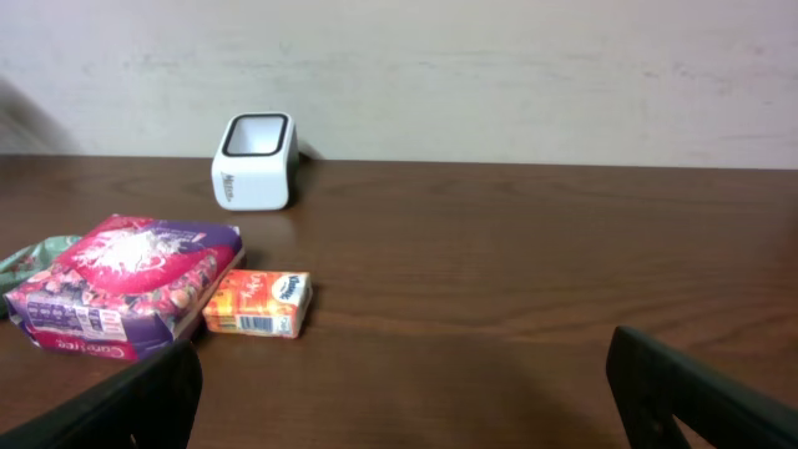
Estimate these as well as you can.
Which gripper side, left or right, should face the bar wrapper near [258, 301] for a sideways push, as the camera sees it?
Left
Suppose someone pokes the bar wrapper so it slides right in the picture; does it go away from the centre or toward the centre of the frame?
Toward the centre
